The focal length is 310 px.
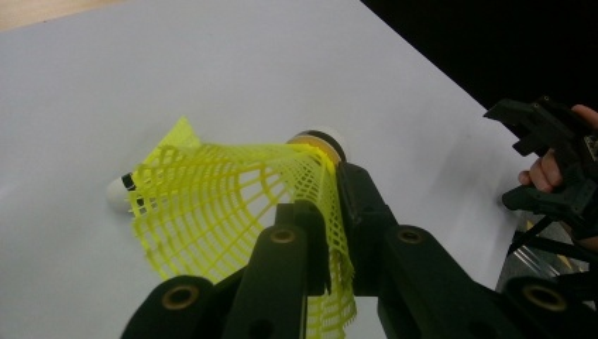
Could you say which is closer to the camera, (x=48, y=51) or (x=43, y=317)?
(x=43, y=317)

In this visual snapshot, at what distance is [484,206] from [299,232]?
0.376 metres

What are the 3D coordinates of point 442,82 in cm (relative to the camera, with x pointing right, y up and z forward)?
(21.7, 13.2, 46.3)

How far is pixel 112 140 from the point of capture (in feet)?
0.846

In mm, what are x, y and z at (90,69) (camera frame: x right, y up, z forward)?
(-192, 91, 279)

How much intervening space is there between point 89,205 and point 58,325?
0.081m

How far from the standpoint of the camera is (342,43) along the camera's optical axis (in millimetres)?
427

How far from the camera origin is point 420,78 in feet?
1.478

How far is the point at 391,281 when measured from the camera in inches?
2.82

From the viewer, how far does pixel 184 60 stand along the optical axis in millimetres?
321

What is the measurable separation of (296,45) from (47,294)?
34.8 cm

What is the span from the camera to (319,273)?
8.1 centimetres

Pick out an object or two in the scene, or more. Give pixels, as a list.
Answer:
- yellow shuttlecock (233, 212)

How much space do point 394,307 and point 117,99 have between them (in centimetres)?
29.3

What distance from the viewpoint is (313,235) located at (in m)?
0.083

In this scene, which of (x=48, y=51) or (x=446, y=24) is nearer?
(x=48, y=51)

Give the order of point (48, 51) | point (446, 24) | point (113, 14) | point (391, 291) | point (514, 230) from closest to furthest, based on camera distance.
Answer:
point (391, 291), point (48, 51), point (113, 14), point (514, 230), point (446, 24)

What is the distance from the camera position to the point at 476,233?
0.350 metres
